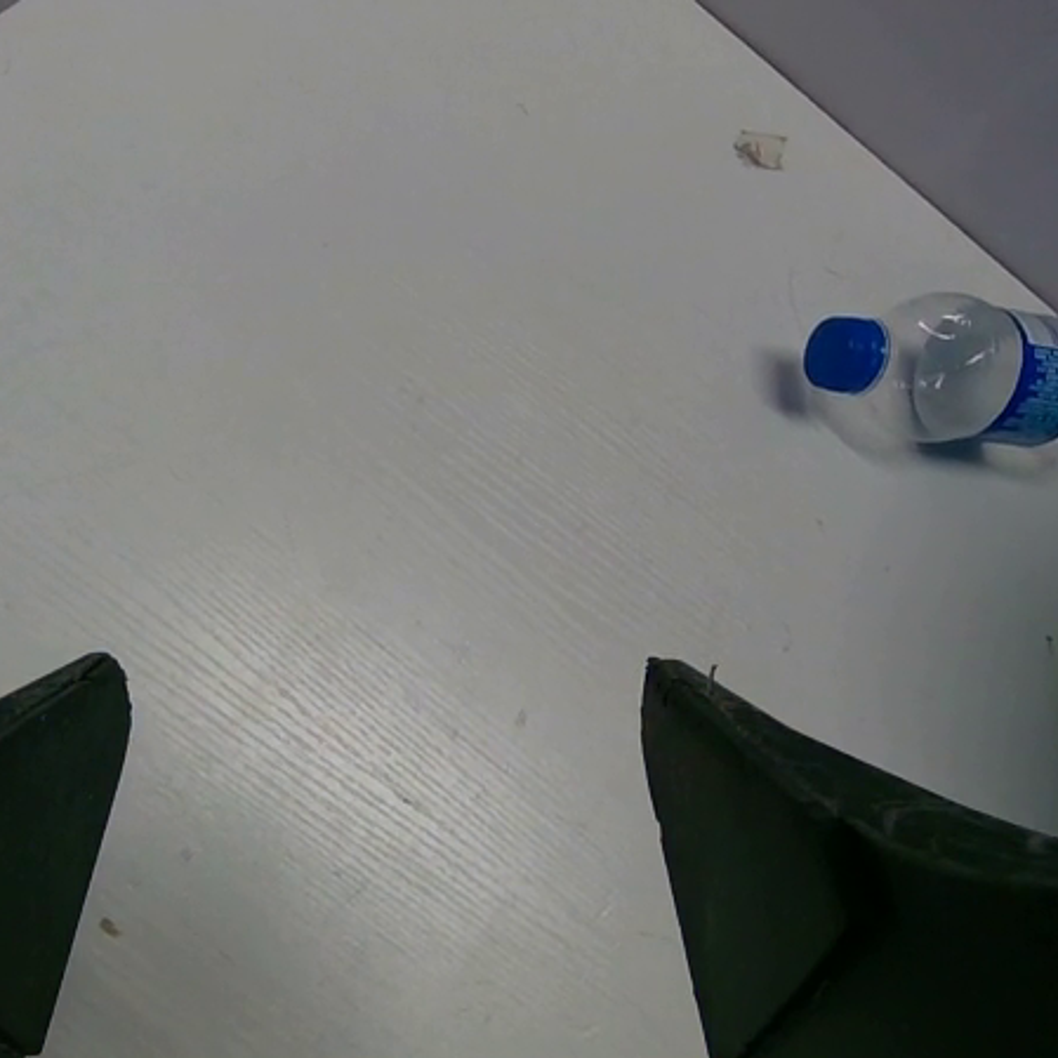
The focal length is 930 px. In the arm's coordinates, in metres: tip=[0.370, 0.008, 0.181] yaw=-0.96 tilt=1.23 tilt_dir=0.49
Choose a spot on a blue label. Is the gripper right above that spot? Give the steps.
Blue label: pixel (1056, 382)
Spot straight below the gripper: (236, 780)
Error right in the image ≈ 0.312 m
Error up in the image ≈ 0.163 m
Image right, in the arm's axes = (cos(yaw), sin(yaw)) = (cos(-0.96), sin(-0.96)) = (0.574, -0.819)
Image up, in the arm's axes = (-sin(yaw), cos(yaw)) = (0.819, 0.574)
Move = error right × image right + error up × image up = 0.312 × (0.574, -0.819) + 0.163 × (0.819, 0.574) = (0.313, -0.162) m
Target = tip + move = (0.370, 0.008) + (0.313, -0.162) = (0.683, -0.154) m
Distance to move = √(0.313² + (-0.162)²) = 0.352 m
Lined up (within 0.02 m)? 0.352 ≥ 0.02, so no
